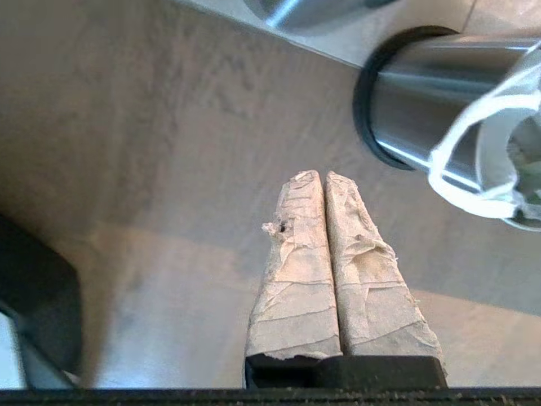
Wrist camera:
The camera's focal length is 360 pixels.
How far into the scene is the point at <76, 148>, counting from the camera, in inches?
Approx. 22.5 inches

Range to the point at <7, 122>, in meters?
Approx. 0.544 meters

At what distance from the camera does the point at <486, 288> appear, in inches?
Approx. 28.2 inches

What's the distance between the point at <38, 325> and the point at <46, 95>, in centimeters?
Approx. 32.0 centimeters

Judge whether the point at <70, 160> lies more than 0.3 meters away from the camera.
Yes

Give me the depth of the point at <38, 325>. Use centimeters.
Approx. 43.5 centimeters

